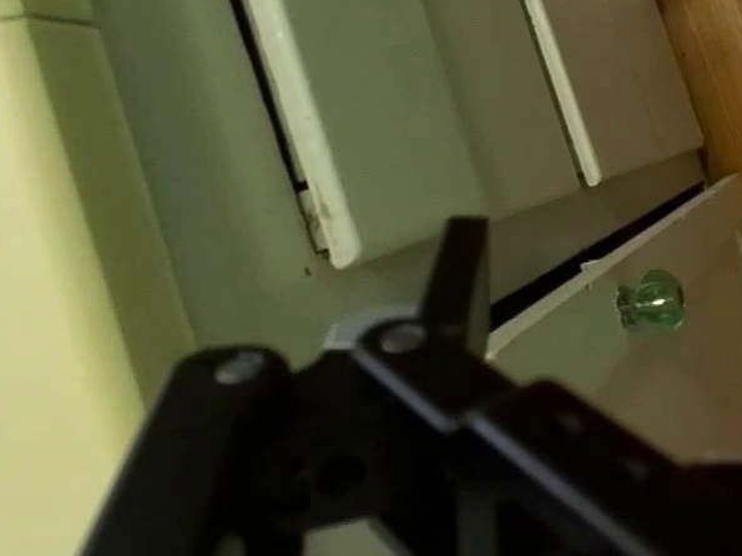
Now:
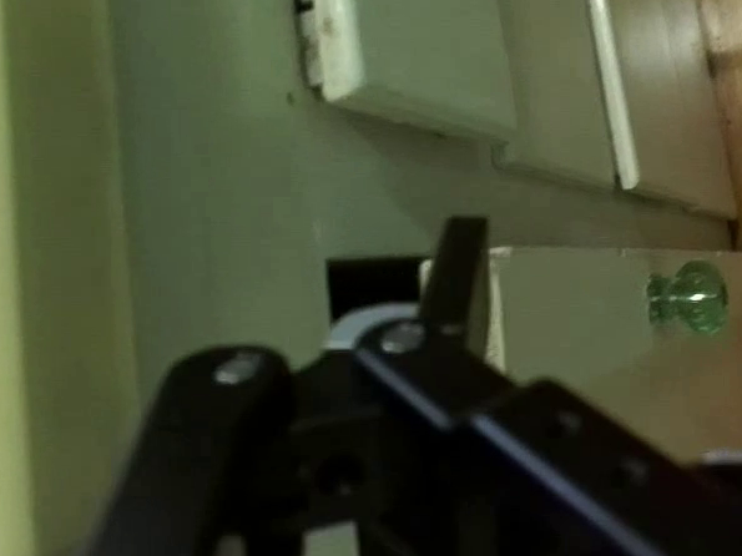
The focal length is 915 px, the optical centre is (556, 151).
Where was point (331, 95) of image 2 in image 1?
[338, 264]
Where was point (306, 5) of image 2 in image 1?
[302, 185]
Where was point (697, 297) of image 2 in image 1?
[659, 302]
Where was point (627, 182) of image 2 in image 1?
[591, 180]
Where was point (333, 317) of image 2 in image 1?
hidden
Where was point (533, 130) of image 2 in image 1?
[500, 186]
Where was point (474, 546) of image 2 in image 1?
on the gripper
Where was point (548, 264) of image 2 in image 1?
[528, 341]
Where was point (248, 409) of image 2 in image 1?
on the gripper
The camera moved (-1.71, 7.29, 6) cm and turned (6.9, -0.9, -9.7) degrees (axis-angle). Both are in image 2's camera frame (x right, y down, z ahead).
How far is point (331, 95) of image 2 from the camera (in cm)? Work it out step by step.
Same point in image 1: (338, 264)
Lens distortion: small
With the camera's turn undone = (338, 264) rotated by (-6.9, 0.9, 9.7) degrees = (323, 339)
Parallax in y = 339 - 95 = 244 px
Pixels from centre = 339 - 151 = 188 px
Depth = (focal length * move down - pixels from centre * move ahead) / parallax = (915 * 7.29 - 188 * 6) / 244 = (6670.35 - 1128) / 244 = 5542.35 / 244 = 22.7 cm
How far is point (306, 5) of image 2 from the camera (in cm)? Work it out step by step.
Same point in image 1: (302, 185)
Lens distortion: small
With the camera's turn undone = (302, 185) rotated by (-6.9, 0.9, 9.7) degrees = (304, 253)
Parallax in y = 253 - 5 = 248 px
Pixels from centre = 253 - 151 = 102 px
Depth = (focal length * move down - pixels from centre * move ahead) / parallax = (915 * 7.29 - 102 * 6) / 248 = (6670.35 - 612) / 248 = 6058.35 / 248 = 24.4 cm
